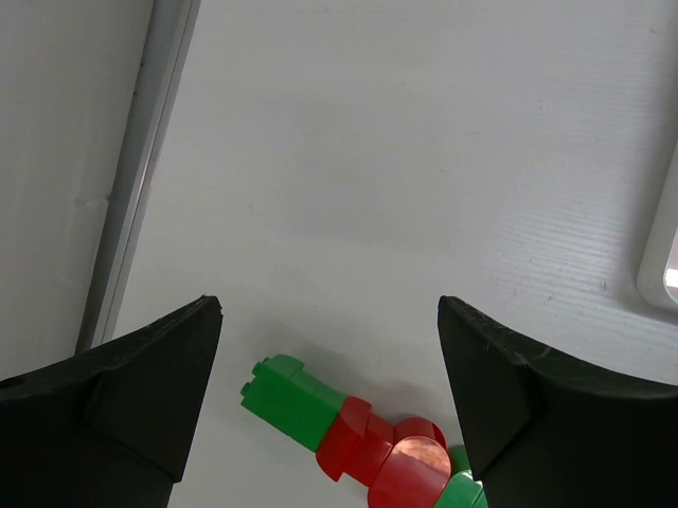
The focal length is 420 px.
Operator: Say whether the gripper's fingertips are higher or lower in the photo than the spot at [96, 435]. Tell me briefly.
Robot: In the photo, the gripper's fingertips appear higher than the spot at [96, 435].
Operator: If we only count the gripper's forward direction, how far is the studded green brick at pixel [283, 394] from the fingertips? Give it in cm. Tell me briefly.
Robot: 1.8 centimeters more.
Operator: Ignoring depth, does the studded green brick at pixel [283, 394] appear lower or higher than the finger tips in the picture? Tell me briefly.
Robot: In the picture, the studded green brick at pixel [283, 394] appears lower than the finger tips.
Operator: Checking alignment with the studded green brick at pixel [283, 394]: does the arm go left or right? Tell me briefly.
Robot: The answer is left.
